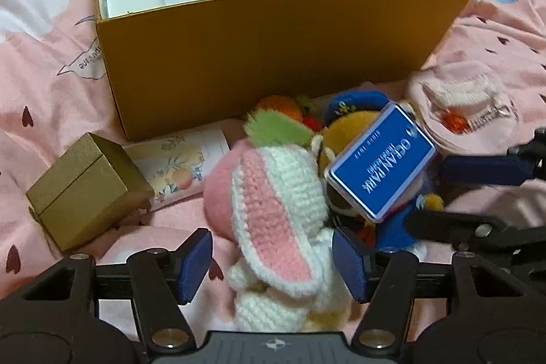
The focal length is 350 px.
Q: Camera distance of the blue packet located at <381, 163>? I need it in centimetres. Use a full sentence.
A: The blue packet located at <381, 163> has a depth from the camera of 18.1 cm.
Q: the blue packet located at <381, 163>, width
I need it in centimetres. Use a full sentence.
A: The true width of the blue packet located at <381, 163> is 3.9 cm.
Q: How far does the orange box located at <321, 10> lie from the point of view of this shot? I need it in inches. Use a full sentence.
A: Relative to the camera, the orange box located at <321, 10> sits at a depth of 8.4 in.
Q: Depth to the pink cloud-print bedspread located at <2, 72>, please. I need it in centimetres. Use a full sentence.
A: The distance from the camera to the pink cloud-print bedspread located at <2, 72> is 21.6 cm.
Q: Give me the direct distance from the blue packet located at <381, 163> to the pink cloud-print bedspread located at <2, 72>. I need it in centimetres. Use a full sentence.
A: The 3D distance between the blue packet located at <381, 163> and the pink cloud-print bedspread located at <2, 72> comes to 28.8 cm.
